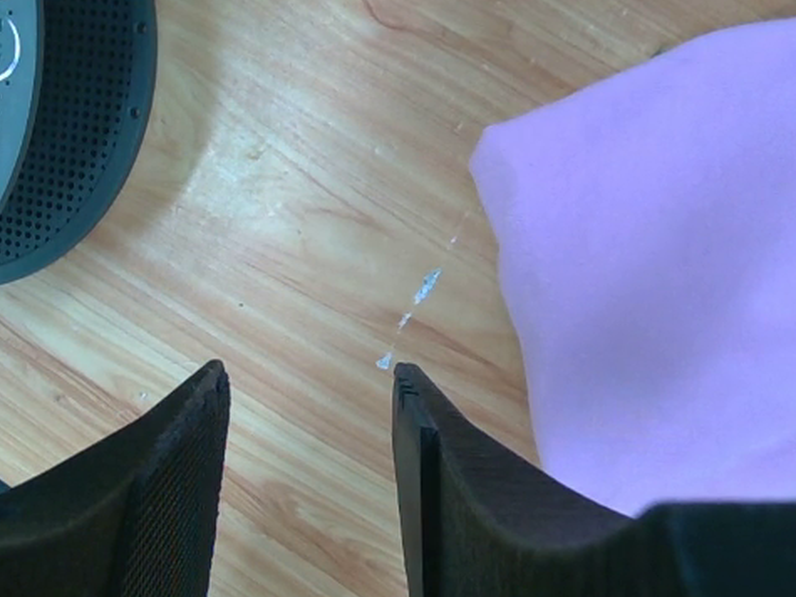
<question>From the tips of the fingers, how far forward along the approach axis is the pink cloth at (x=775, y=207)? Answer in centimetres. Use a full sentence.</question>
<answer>The remaining forward travel before the fingers are even with the pink cloth is 6.1 cm.</answer>
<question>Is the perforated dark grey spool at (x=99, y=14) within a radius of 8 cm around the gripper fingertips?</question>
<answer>nope</answer>
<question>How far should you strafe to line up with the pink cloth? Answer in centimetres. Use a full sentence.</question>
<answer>The off-center distance of the pink cloth from the gripper centerline is 12.3 cm to the right.</answer>
